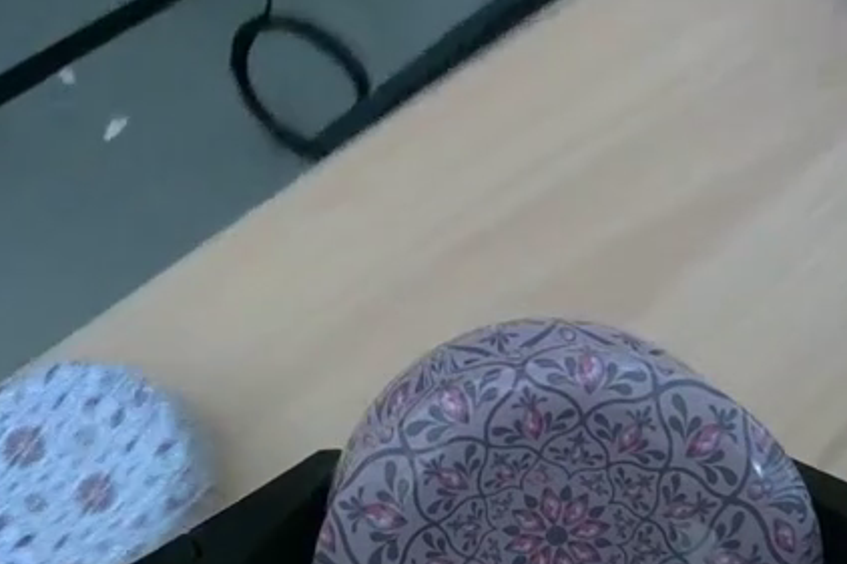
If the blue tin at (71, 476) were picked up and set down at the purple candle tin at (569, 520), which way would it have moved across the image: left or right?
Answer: right
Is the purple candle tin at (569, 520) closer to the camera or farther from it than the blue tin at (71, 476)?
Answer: closer
